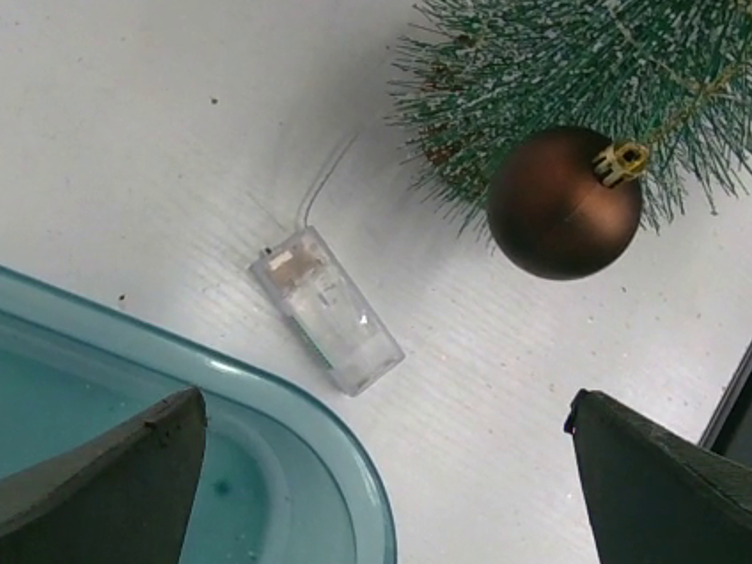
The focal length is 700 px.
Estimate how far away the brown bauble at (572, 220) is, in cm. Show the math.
Actual size ≈ 4.4 cm
Opposite edges: (522, 144), (603, 267)
Apparent size = √((603 − 522)² + (267 − 144)²) = 147 px
Distance = focal length × actual size ÷ apparent size = 700 × 4.4 ÷ 147 = 21.0 cm
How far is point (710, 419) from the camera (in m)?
0.405
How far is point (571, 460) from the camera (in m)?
0.378
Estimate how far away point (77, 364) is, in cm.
29.8
